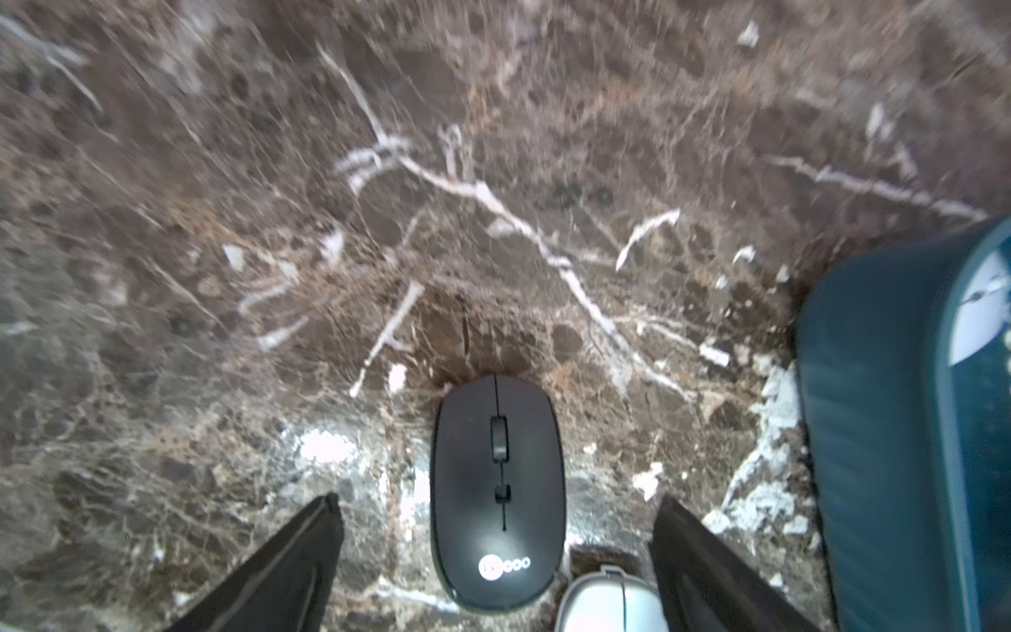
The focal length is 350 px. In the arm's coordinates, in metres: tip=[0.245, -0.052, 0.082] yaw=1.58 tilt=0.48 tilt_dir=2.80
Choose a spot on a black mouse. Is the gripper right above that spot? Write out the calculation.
Black mouse: pixel (496, 448)
Where the gripper would land: (473, 445)
Gap right in the picture ≈ 0.010 m
Gap up in the picture ≈ -0.001 m
Picture right, in the arm's axes = (cos(yaw), sin(yaw)) = (cos(1.58), sin(1.58)) = (-0.009, 1.000)
Picture up, in the arm's axes = (-sin(yaw), cos(yaw)) = (-1.000, -0.009)
Move = gap right × picture right + gap up × picture up = 0.010 × (-0.009, 1.000) + (-0.001) × (-1.000, -0.009) = (0.001, 0.010) m
Goal = tip + move = (0.245, -0.052) + (0.001, 0.010) = (0.246, -0.042) m
Length of the move = √(0.001² + 0.010²) = 0.010 m
Lined up (within 0.02 m)? 0.010 < 0.02, so yes
